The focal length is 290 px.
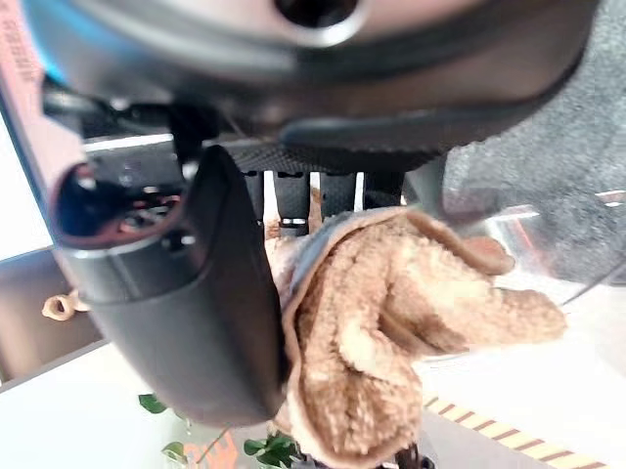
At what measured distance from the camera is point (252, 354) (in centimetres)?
7.7

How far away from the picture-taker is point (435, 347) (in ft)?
0.323

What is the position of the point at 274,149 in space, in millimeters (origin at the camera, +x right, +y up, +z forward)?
(-9, 22, 71)

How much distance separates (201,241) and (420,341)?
0.078 metres

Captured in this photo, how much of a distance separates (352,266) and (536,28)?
66 millimetres

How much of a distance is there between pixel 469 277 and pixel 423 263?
0.047 ft

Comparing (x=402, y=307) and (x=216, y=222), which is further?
(x=402, y=307)

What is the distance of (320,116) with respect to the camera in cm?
5.0

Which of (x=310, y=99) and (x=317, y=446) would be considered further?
(x=317, y=446)

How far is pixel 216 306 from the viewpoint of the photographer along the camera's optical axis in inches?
2.49

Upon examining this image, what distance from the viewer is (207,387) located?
0.075 m

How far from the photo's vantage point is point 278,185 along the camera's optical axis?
135 millimetres

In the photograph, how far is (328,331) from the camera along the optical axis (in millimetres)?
89

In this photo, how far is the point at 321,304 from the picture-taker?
91 mm

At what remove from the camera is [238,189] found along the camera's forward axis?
66 mm

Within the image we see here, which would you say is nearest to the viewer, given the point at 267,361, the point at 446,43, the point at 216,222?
the point at 446,43

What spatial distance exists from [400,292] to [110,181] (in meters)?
0.083

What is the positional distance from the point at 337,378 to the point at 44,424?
1539 mm

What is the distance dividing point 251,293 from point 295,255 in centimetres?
3.3

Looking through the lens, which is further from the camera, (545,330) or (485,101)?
(545,330)

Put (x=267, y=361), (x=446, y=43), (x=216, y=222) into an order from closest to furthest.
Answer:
(x=446, y=43) < (x=216, y=222) < (x=267, y=361)

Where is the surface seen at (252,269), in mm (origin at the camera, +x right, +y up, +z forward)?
(-14, -6, 73)

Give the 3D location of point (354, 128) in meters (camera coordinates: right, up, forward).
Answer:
(0.008, 0.020, 0.052)
